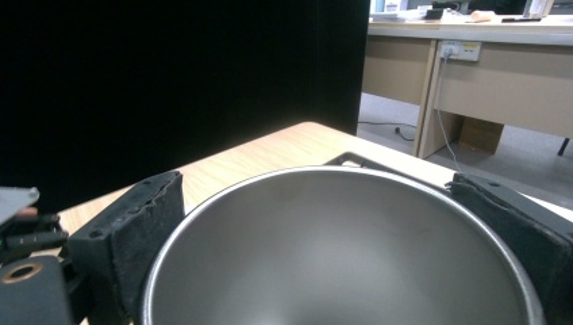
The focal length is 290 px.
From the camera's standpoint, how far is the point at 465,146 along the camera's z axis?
1834mm

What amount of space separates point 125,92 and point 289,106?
714 mm

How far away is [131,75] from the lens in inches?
34.18

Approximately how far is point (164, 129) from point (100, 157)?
8.28 inches

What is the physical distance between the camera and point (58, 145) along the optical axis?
799 millimetres

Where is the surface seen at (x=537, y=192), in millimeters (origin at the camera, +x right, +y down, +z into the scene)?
(1215, 142, 1403)

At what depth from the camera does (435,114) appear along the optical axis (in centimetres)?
159.6

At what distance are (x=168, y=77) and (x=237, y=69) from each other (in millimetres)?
271

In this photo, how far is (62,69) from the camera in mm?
753

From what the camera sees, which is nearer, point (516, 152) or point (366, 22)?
point (366, 22)

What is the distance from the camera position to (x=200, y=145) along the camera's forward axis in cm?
111.9

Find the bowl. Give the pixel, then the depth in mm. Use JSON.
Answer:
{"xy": [338, 249], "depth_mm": 98}

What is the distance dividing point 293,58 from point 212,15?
0.423 metres

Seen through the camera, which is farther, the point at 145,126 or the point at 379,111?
the point at 379,111

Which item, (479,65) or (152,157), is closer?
(152,157)

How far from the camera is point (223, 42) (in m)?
1.046

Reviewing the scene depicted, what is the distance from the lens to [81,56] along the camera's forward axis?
77.0 centimetres

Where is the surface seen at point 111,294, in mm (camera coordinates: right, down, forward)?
(-37, 28, 61)
